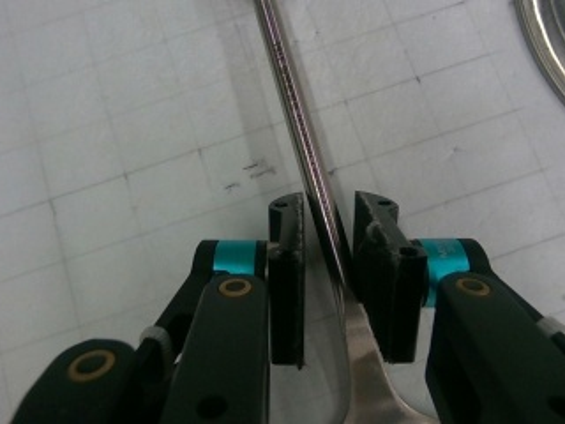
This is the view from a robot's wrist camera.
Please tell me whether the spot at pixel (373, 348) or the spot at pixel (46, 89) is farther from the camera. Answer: the spot at pixel (46, 89)
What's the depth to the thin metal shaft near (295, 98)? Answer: roughly 11.8cm
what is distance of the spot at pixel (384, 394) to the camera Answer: roughly 10.2cm
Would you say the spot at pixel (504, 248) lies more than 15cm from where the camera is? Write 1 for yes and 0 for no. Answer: 0
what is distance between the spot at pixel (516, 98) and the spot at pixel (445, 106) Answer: roughly 2.2cm
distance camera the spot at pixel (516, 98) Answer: roughly 11.5cm
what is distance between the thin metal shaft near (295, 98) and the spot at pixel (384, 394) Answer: roughly 8.8cm
